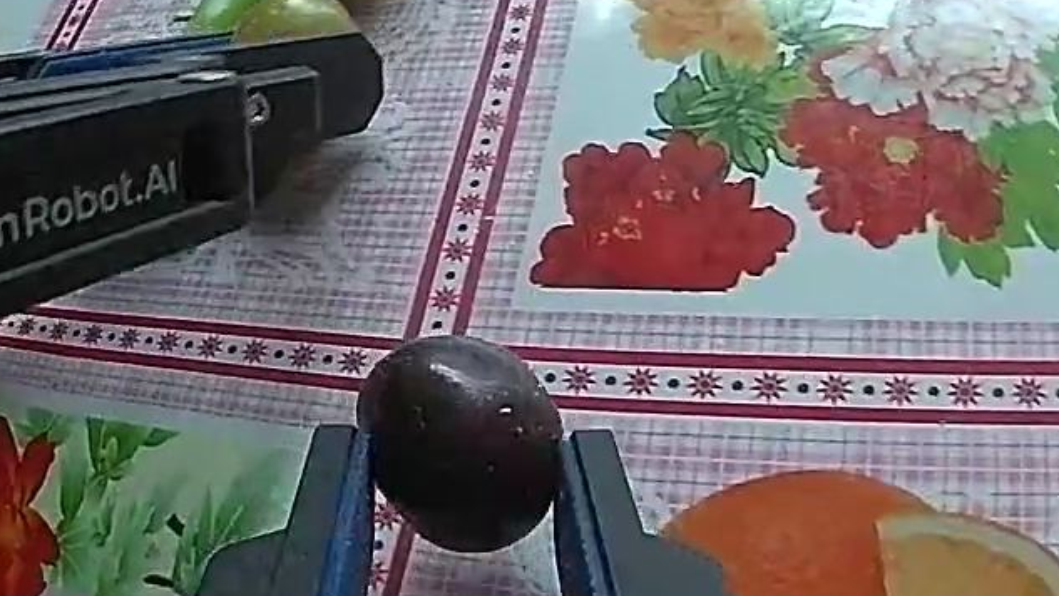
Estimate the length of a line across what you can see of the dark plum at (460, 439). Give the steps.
Real size ≈ 2.7 cm
Opposite edges: (460, 337), (460, 553)
Apparent size = 553 - 337 = 216 px
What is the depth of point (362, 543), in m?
0.10
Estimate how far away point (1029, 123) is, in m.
0.15
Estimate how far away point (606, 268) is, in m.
0.16
